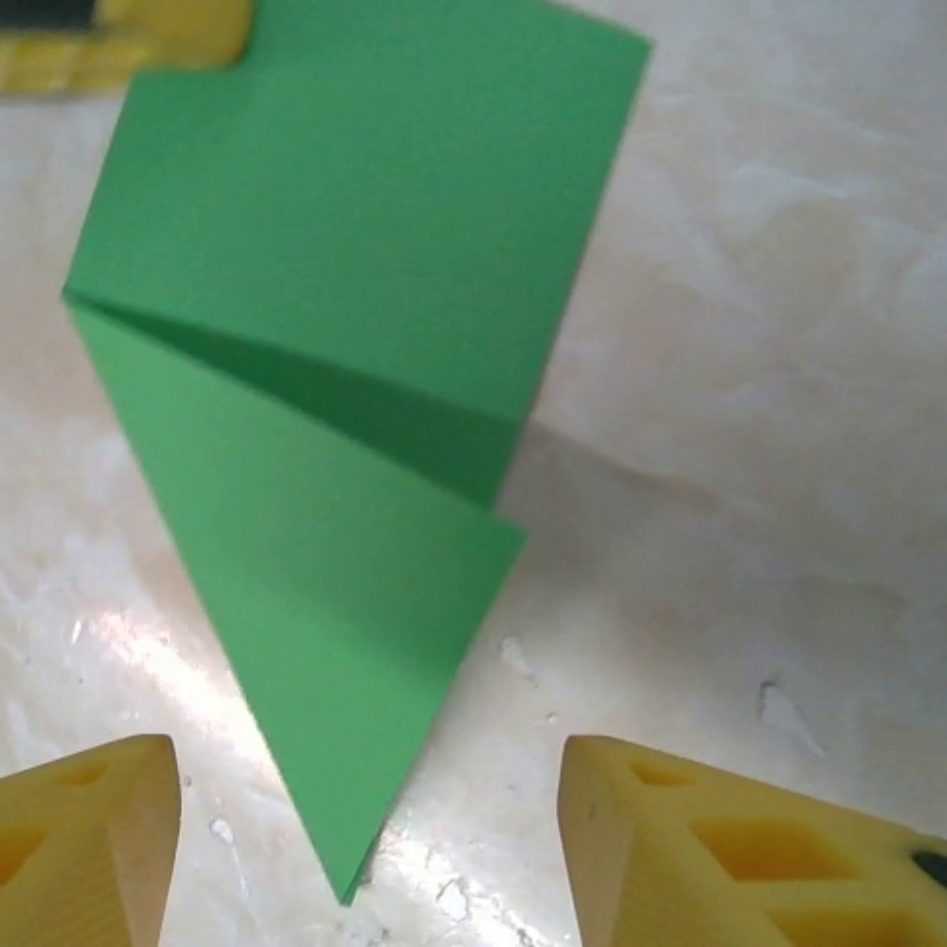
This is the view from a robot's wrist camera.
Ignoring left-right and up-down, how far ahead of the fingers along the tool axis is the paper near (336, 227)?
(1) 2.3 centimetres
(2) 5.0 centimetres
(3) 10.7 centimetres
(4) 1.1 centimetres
(3) 10.7 centimetres
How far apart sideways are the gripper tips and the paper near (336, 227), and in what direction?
0.6 centimetres left.
